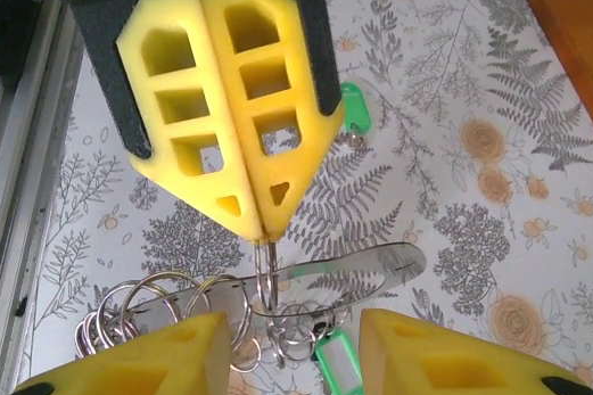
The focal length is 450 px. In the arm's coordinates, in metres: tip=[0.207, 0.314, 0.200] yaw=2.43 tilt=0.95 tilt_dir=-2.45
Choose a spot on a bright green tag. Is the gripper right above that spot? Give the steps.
Bright green tag: at (359, 123)
Going straight down, the gripper lands at: (220, 374)
Error right in the image: about 0.097 m
Error up in the image: about 0.177 m
Image right, in the arm's axes = (cos(yaw), sin(yaw)) = (cos(2.43), sin(2.43)) = (-0.757, 0.653)
Image up, in the arm's axes = (-sin(yaw), cos(yaw)) = (-0.653, -0.757)
Move = error right * image right + error up * image up = 0.097 * (-0.757, 0.653) + 0.177 * (-0.653, -0.757) = (-0.189, -0.071) m
Target = tip + move = (0.207, 0.314) + (-0.189, -0.071) = (0.018, 0.243) m
Distance to move = sqrt((-0.189)^2 + (-0.071)^2) = 0.202 m
Lined up (within 0.02 m)? 0.202 >= 0.02, so no
